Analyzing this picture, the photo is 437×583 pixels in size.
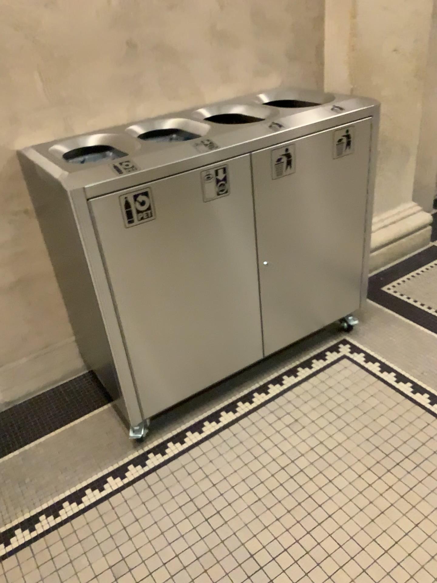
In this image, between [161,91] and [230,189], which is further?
[161,91]

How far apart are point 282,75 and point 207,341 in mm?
1281

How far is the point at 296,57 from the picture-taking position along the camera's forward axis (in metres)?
2.21

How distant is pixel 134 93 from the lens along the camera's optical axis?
1.86 meters

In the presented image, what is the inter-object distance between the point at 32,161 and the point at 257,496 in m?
1.28

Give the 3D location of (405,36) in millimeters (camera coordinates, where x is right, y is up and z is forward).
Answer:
(884, 1205, 2322)

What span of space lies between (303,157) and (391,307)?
3.46 ft

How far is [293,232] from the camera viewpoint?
1.84 metres

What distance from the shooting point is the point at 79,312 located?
2.10 metres

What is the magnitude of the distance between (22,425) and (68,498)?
45cm

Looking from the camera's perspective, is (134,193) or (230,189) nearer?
(134,193)

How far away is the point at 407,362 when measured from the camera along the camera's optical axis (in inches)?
81.1

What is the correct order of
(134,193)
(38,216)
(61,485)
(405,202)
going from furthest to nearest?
(405,202)
(38,216)
(61,485)
(134,193)

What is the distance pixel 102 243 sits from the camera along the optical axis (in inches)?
55.0

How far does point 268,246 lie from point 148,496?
0.96m

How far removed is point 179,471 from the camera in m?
1.71

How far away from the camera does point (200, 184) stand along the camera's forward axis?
1499 mm

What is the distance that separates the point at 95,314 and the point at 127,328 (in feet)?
1.98

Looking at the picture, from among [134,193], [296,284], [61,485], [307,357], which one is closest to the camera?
[134,193]

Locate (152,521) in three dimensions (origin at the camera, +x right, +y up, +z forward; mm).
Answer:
(-213, -736, 1551)

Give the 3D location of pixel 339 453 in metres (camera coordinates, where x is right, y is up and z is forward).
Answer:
(0.42, -0.57, 1.70)

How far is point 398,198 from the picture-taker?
2727mm

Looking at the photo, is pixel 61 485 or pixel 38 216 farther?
pixel 38 216
